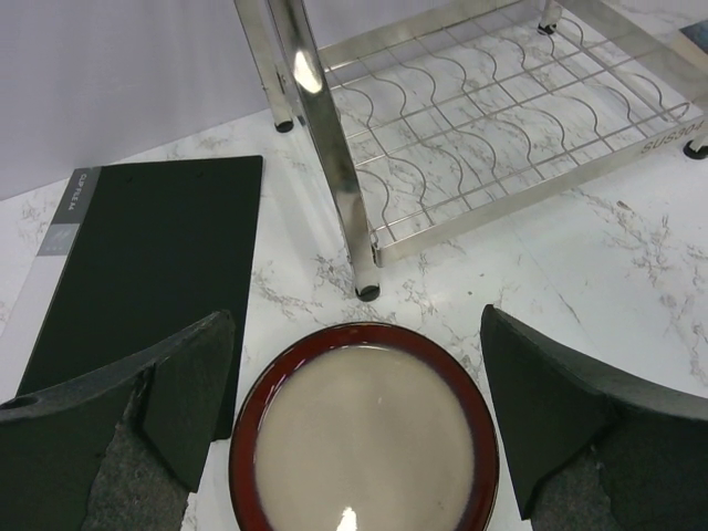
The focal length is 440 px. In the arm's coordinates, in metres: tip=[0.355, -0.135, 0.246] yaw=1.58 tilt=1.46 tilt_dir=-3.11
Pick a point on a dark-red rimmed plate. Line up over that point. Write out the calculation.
Dark-red rimmed plate: pixel (365, 428)
Spot straight below the gripper: (394, 450)
Offset right in the picture ≈ -0.023 m
Offset up in the picture ≈ 0.016 m
Picture right, in the arm's axes = (cos(yaw), sin(yaw)) = (cos(1.58), sin(1.58)) = (-0.009, 1.000)
Picture up, in the arm's axes = (-sin(yaw), cos(yaw)) = (-1.000, -0.009)
Move = offset right × picture right + offset up × picture up = -0.023 × (-0.009, 1.000) + 0.016 × (-1.000, -0.009) = (-0.016, -0.023) m
Target = tip + move = (0.355, -0.135) + (-0.016, -0.023) = (0.339, -0.158) m
Length of the move = √((-0.016)² + (-0.023)²) = 0.028 m
Lined up to begin with (within 0.02 m)? 0.028 ≥ 0.02, so no
